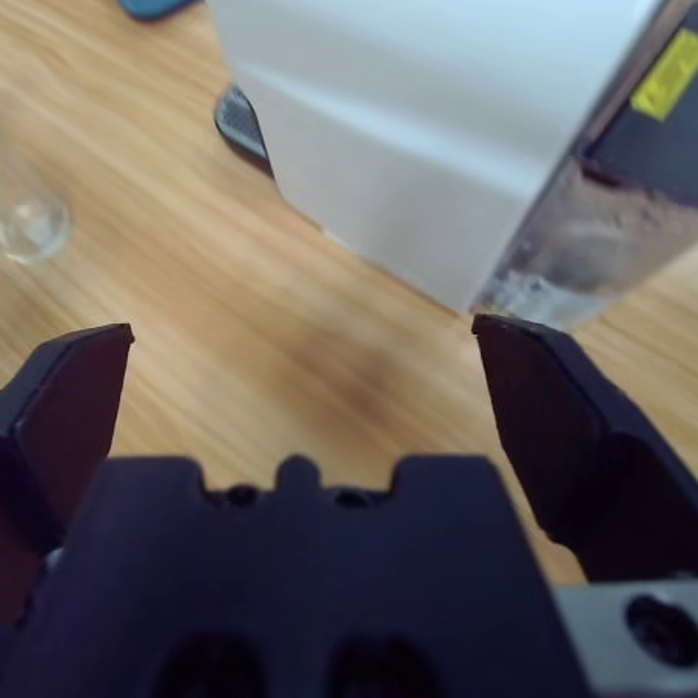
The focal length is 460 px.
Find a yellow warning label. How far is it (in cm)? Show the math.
Pixel: (675, 70)
Edge pixels: (655, 63), (688, 85)
Span in the image = sqrt((688 - 655)^2 + (85 - 63)^2) = 40 px
True span ≈ 1.5 cm
Distance from the camera = focal length * true span / span in the image = 460 * 1.5 / 40 = 17.2 cm
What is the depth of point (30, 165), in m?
0.424
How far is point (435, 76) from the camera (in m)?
0.178
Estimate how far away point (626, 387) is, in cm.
30.0
